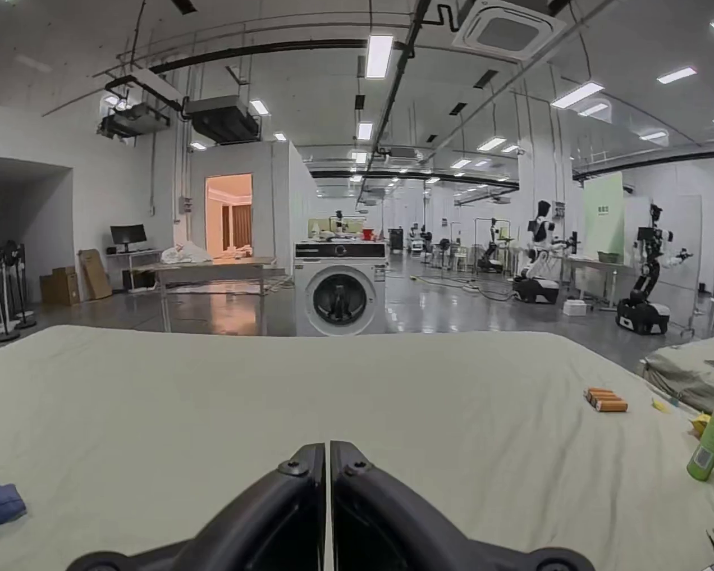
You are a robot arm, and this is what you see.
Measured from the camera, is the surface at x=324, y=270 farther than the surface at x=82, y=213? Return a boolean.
False
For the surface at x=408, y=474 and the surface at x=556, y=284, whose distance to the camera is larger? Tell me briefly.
My answer is the surface at x=556, y=284.
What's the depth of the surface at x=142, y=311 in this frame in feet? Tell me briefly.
11.9 ft.
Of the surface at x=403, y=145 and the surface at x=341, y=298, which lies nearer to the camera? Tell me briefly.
The surface at x=341, y=298 is closer.
